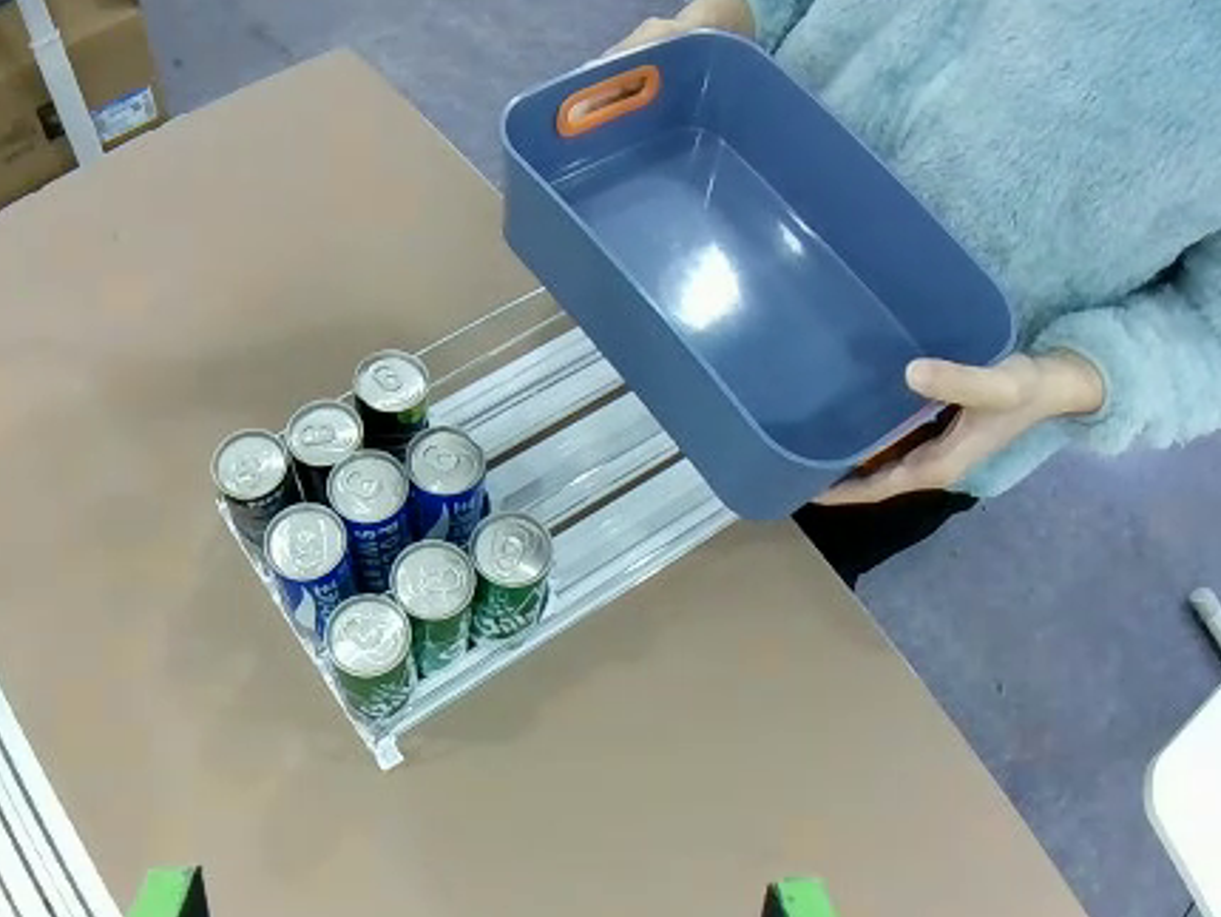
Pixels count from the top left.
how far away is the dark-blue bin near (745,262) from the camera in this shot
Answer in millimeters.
About 607 mm
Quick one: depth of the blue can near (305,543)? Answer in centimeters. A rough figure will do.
About 63 cm
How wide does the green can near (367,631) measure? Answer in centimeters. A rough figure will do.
About 5 cm
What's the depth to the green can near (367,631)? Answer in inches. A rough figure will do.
About 24 in
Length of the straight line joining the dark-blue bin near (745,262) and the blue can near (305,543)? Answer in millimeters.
About 330 mm
